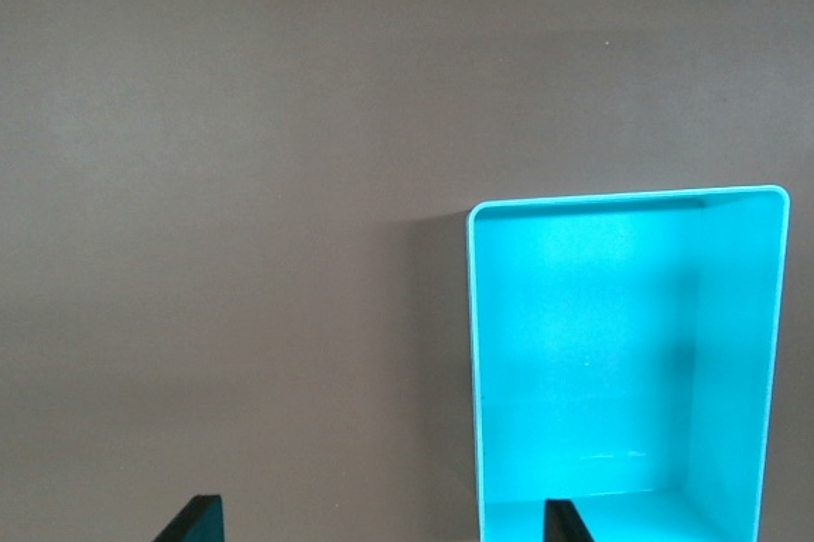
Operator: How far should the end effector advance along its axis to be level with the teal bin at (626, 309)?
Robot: 0.361 m
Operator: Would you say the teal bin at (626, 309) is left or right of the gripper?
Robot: Right
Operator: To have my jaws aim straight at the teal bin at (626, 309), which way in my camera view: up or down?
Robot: Up
